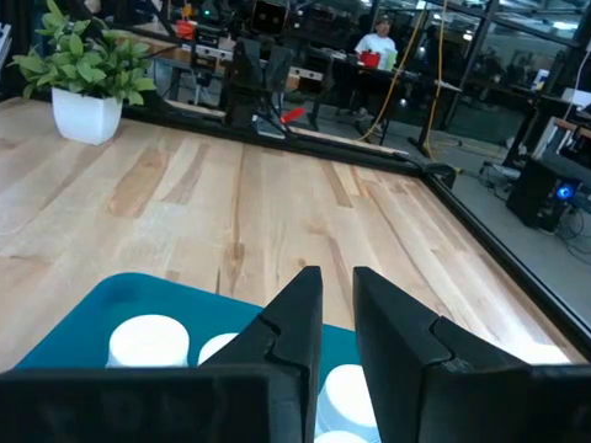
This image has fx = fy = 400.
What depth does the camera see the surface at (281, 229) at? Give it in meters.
About 0.469 m.
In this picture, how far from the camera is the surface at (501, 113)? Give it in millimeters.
About 4186 mm.
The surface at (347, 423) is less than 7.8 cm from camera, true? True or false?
False.
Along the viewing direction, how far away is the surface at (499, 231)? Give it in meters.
About 2.850 m.
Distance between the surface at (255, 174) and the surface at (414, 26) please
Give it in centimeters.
About 374.8 cm.
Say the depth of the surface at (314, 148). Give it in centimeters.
About 73.9 cm.
